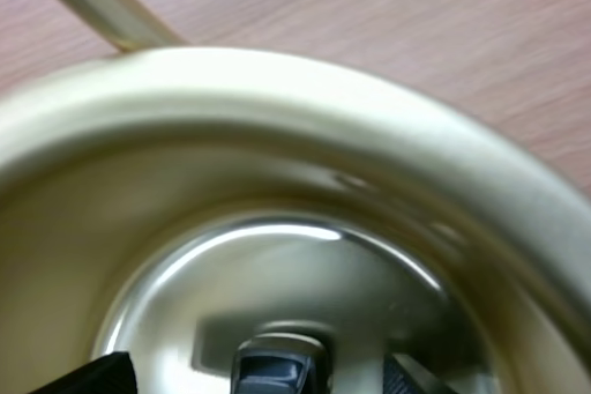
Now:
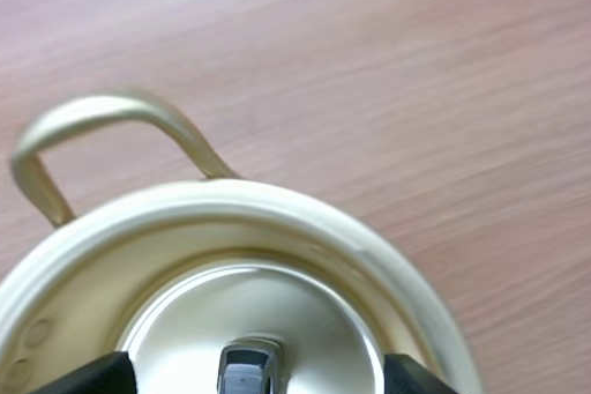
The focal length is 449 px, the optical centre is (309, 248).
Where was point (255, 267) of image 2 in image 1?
[287, 224]
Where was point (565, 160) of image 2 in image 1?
out of view
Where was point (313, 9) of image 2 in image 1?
out of view
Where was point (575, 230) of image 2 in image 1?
out of view
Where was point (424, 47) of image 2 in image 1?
out of view
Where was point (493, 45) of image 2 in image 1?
out of view
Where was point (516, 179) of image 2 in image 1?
out of view
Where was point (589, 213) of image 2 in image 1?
out of view
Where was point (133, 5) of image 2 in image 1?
out of view
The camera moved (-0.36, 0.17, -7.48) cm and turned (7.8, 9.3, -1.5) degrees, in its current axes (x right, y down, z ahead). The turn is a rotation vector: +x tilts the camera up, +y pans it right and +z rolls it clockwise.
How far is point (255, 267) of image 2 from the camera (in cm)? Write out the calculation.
Same point in image 1: (287, 224)
Lens distortion: small
Corrected for the turn = (287, 224) rotated by (-7.8, -9.3, 1.5) degrees = (212, 284)
Disparity in x = 212 - 255 = -43 px
Pixels from centre = 212 - 309 = -97 px
Depth = (focal length × move right - pixels from centre × move ahead) / disparity = (449 × (-0.36) - (-97) × (-7.48)) / (-43) = (-161.64 - 725.56) / (-43) = -887.2 / (-43) = 20.6 cm
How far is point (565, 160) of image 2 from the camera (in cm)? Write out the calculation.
Same point in image 1: out of view, so can't triangulate
Depth ≈ 20.7 cm
